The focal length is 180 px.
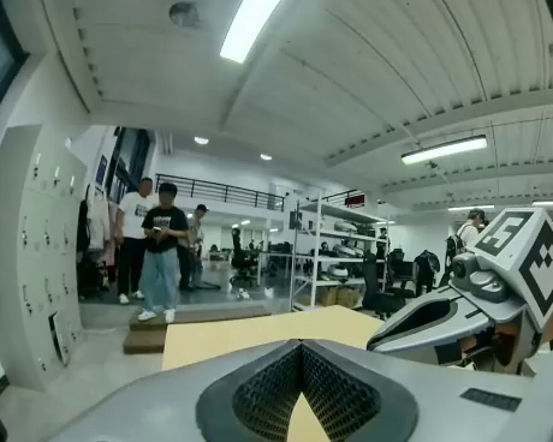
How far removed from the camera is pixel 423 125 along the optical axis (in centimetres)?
174.7

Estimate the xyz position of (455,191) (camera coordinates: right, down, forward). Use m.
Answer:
(4.138, -0.879, 3.158)

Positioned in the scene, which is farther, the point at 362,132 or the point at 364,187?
the point at 364,187

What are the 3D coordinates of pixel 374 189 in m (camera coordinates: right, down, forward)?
(2.248, -0.800, 3.888)

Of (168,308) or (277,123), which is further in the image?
(277,123)

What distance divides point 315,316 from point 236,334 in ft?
1.534

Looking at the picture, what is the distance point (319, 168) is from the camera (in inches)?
128.89

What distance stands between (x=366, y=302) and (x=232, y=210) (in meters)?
5.342

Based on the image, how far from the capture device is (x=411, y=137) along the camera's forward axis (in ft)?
6.181

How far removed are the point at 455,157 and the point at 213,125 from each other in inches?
147.66

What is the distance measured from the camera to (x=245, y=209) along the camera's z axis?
6.512 meters

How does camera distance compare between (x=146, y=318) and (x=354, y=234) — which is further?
(x=354, y=234)

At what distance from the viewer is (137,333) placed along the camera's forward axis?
1.517m

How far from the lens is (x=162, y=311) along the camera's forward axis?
1925mm

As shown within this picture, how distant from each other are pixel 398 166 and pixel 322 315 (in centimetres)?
331.6

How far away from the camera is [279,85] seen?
70.04 inches

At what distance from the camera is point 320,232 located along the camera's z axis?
2608 millimetres

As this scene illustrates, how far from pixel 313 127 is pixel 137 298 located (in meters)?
3.442

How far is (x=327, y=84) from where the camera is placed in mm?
1671

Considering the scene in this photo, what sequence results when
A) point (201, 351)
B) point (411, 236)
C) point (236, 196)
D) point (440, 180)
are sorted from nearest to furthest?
point (201, 351)
point (440, 180)
point (411, 236)
point (236, 196)

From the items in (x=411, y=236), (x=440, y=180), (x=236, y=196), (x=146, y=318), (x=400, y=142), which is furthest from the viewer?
(x=236, y=196)

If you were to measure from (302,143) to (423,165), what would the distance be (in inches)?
88.34

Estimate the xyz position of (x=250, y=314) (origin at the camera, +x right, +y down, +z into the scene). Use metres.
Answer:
(-0.373, 1.252, 2.251)
